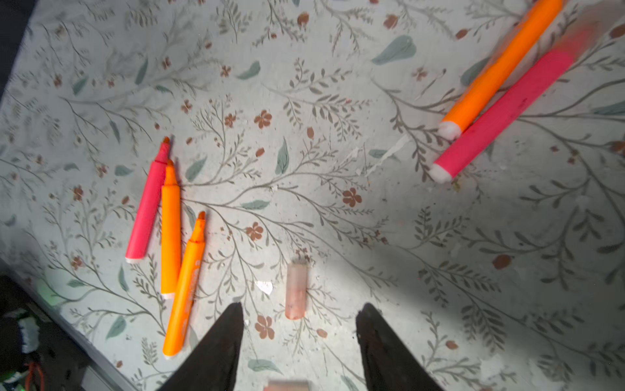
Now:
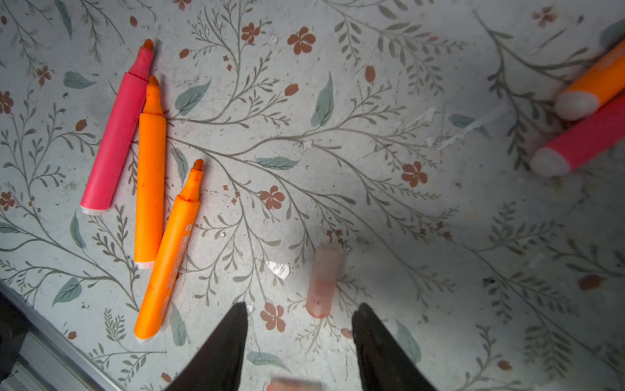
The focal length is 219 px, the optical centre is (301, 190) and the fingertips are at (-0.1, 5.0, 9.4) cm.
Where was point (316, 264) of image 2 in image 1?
[289, 276]
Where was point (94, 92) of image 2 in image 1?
[133, 176]
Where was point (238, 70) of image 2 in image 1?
[224, 145]
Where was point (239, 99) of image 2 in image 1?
[226, 165]
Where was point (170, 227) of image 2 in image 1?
[184, 263]
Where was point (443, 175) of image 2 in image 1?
[373, 194]
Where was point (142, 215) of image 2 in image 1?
[165, 258]
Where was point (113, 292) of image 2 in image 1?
[148, 323]
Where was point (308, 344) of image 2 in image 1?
[293, 347]
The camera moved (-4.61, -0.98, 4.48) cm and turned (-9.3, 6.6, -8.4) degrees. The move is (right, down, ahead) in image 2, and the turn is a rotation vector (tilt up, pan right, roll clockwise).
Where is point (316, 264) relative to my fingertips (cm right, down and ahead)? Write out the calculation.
In image 1: (289, 276)
Lens distortion: small
Corrected for the turn = (289, 276) rotated by (9.3, -6.6, 8.4) degrees = (255, 234)
Shift in x = 255 - 316 = -61 px
Pixels from centre = 255 - 301 = -46 px
Depth = (focal length × move right - pixels from centre × move ahead) / shift = (219 × (-4.61) - (-46) × 4.48) / (-61) = (-1009.59 - (-206.08)) / (-61) = -803.51 / (-61) = 13.2 cm
Right of the camera ≈ 0.9 cm
Down from the camera ≈ 4.1 cm
From the fingertips = (right, down, depth) - fingertips = (0.9, 4.1, 13.2) - (-0.1, 5.0, 9.4) = (1.0, -0.9, 3.8) cm
Is that point where the fingertips would close? no
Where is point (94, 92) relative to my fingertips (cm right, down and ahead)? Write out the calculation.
In image 1: (133, 176)
Lens distortion: small, but non-square pixels can throw off triangulation
Estimated depth ≈ 16.9 cm
Right of the camera ≈ -16.0 cm
Down from the camera ≈ -7.1 cm
From the fingertips = (right, down, depth) - fingertips = (-16.0, -7.1, 16.9) - (-0.1, 5.0, 9.4) = (-15.9, -12.1, 7.5) cm
Is that point where the fingertips would close? no
